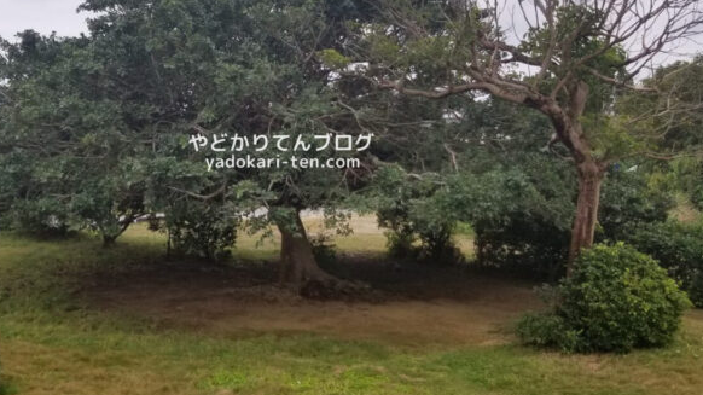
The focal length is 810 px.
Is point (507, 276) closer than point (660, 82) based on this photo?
No

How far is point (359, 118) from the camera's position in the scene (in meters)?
10.8

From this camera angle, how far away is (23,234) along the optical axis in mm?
18507

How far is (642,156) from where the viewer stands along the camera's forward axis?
1140 cm

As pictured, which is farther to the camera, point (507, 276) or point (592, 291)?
point (507, 276)

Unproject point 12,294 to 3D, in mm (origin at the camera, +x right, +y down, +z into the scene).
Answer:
(-5068, 1452, 11774)

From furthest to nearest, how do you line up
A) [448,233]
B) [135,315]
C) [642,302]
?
[448,233], [135,315], [642,302]

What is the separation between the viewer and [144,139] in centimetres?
1034

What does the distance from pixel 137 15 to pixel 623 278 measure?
6854 millimetres

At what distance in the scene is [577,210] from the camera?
1053cm

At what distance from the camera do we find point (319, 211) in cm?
1103

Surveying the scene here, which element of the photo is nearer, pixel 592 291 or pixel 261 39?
pixel 592 291

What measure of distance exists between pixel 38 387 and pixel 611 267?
20.3 feet

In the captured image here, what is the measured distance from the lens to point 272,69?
10249mm

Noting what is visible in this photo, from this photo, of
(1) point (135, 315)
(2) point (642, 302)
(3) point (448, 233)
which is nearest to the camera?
(2) point (642, 302)

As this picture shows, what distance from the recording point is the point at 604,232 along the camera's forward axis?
1347 cm

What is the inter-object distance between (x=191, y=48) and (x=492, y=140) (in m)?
4.61

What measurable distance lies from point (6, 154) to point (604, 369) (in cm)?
780

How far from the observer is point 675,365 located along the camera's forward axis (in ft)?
27.9

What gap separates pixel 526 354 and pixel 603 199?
16.1 ft

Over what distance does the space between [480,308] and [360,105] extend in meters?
3.46

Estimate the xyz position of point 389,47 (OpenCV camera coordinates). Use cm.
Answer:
(47, -186, 997)

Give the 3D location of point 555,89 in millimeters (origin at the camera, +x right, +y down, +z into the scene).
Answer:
(2440, -1305, 9912)
